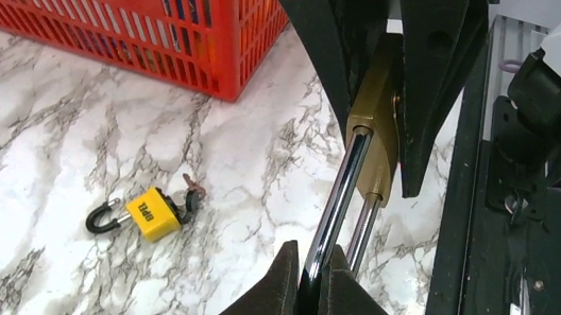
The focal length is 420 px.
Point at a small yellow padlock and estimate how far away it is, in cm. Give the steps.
Location: (154, 212)
Opposite edges: (140, 195), (156, 240)
Apparent size = sqrt((156 - 140)^2 + (240 - 195)^2) = 48 px
Physical size ≈ 4.8 cm
Distance from the camera = focal length * physical size / apparent size = 420 * 4.8 / 48 = 42.0 cm
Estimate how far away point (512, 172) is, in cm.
51.7
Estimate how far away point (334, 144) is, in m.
0.517
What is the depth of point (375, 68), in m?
0.151
